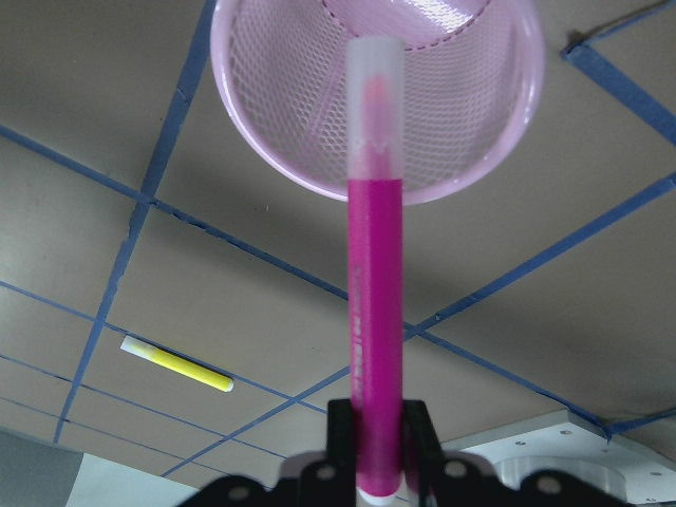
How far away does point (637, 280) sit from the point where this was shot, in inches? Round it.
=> 13 in
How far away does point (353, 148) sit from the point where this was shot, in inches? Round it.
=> 5 in
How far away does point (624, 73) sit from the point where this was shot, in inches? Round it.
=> 9 in
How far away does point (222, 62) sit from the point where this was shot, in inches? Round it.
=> 5 in
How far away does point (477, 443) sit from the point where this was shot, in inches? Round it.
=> 22 in
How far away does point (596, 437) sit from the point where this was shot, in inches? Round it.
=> 19 in
